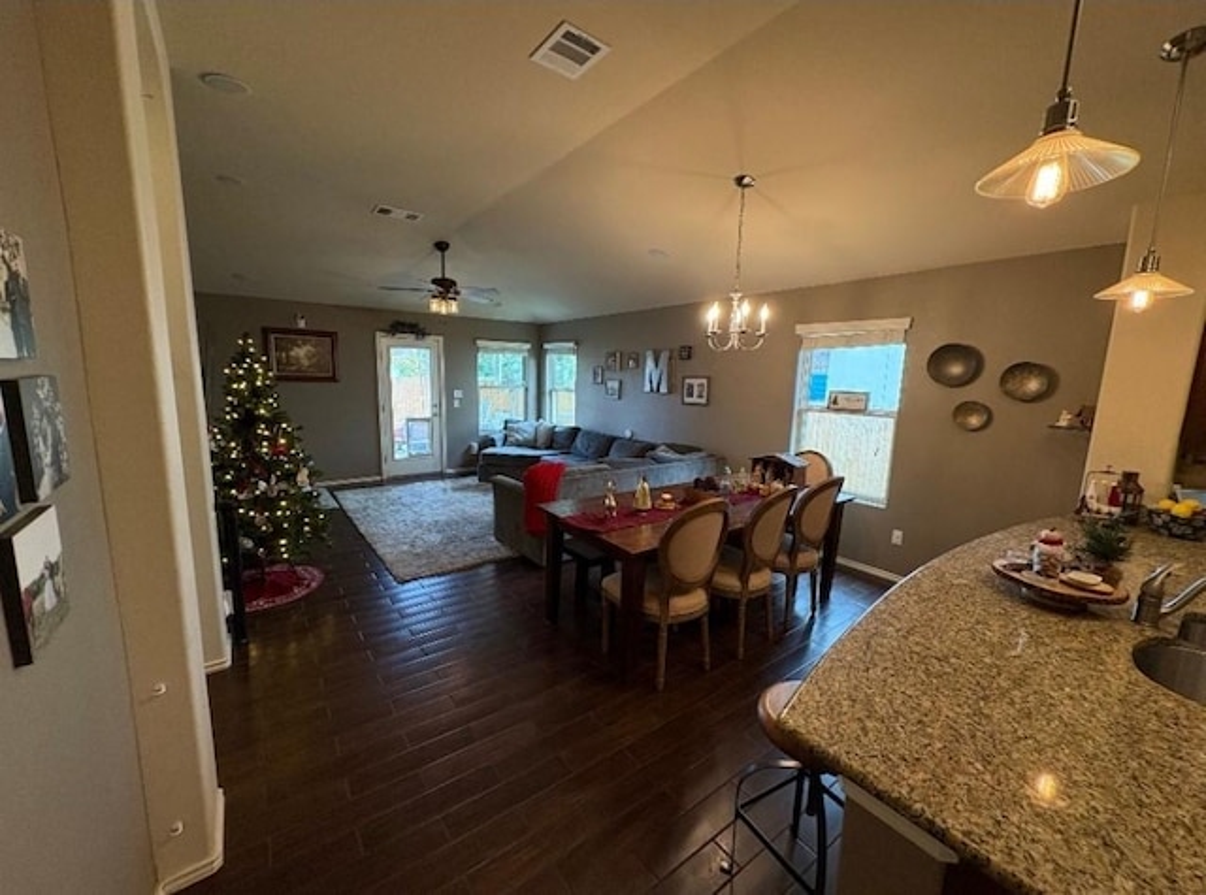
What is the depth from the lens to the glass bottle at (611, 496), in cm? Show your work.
Edge pixels: (607, 480), (612, 517)
True size parallel to the image plane ≈ 24.0 cm
Size in the image = √((612 - 607)² + (517 - 480)²) = 37 px
Focal length ≈ 480 px
Depth = focal length · true size / size in the image = 480 · 24.0 / 37 = 311.4 cm
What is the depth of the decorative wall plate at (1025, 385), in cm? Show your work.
Edge pixels: (999, 382), (1059, 382)
True size parallel to the image plane ≈ 41.2 cm
Size in the image = 1059 - 999 = 60 px
Depth = focal length · true size / size in the image = 480 · 41.2 / 60 = 329.6 cm
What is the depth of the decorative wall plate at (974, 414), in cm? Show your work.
Edge pixels: (951, 416), (993, 416)
True size parallel to the image plane ≈ 30.4 cm
Size in the image = 993 - 951 = 42 px
Depth = focal length · true size / size in the image = 480 · 30.4 / 42 = 347.4 cm
